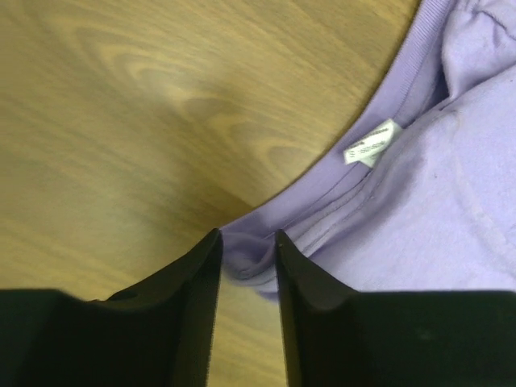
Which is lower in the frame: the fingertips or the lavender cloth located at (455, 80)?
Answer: The fingertips are lower in the frame.
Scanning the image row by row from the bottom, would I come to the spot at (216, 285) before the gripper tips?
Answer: Yes.
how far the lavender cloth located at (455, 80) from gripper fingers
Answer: Around 120 mm to the lavender cloth located at (455, 80).
